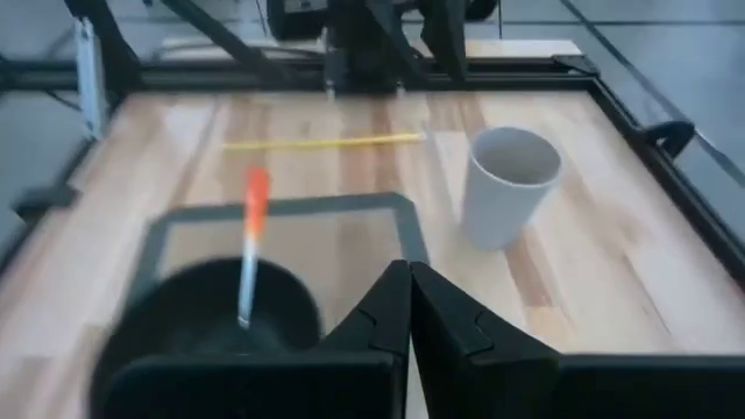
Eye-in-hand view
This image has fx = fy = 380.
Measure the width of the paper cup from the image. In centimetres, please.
That'd be about 6.8 centimeters.
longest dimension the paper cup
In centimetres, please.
It comes to about 11.8 centimeters.
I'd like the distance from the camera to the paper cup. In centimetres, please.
Approximately 30.6 centimeters.
